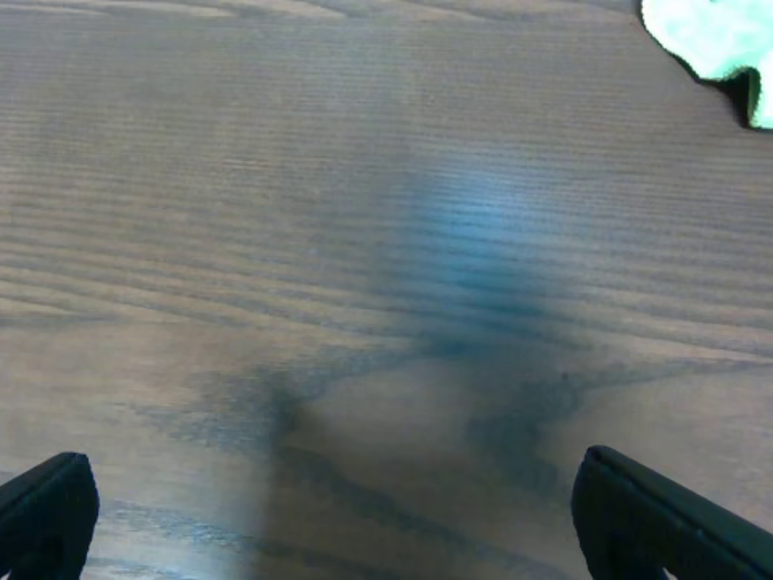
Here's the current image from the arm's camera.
Q1. Teleop check — nudging the hand 0.084m forward, would it still be short of the cloth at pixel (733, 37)? (yes/no)
A1. Yes.

Q2. Looking at the image, is the cloth situated on the gripper's left or right?
A2. Right.

